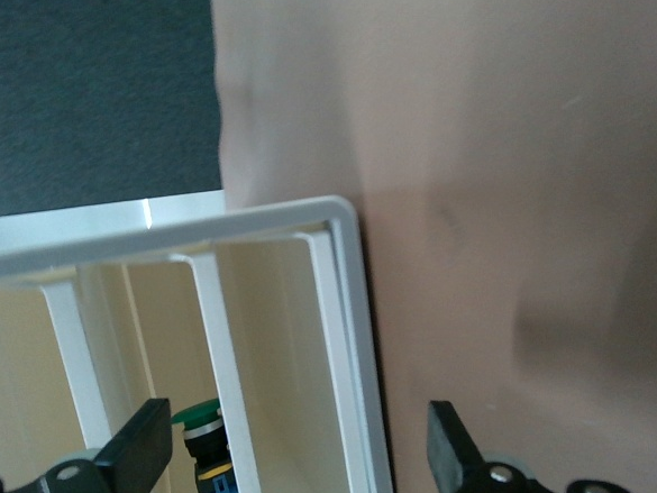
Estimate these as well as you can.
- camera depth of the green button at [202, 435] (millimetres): 285
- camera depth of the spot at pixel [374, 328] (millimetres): 263
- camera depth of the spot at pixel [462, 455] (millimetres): 115
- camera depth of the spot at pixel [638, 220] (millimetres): 111
